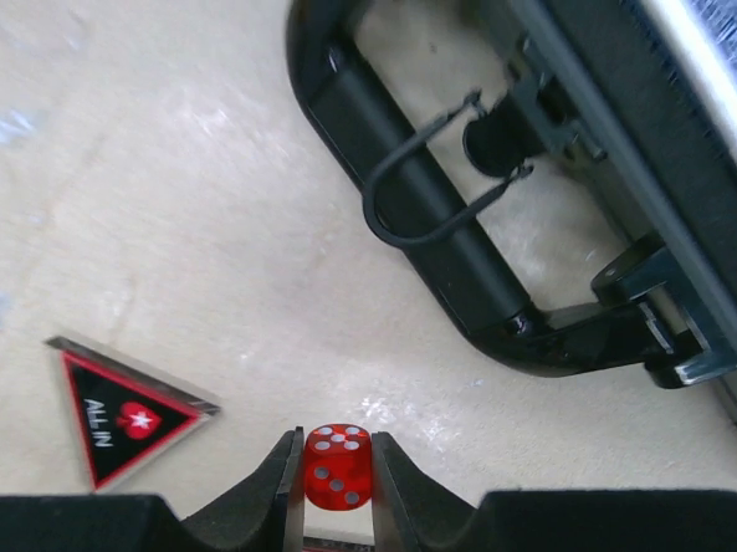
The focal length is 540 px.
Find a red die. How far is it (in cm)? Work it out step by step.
Location: (339, 441)
Edge pixels: (338, 424), (338, 510)
Apparent size = 510 - 424 = 86 px
Real size ~ 2.1 cm
Distance = focal length * real size / apparent size = 540 * 2.1 / 86 = 13.2 cm
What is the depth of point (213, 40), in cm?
18.0
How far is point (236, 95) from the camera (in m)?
0.183
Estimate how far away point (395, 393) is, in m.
0.199
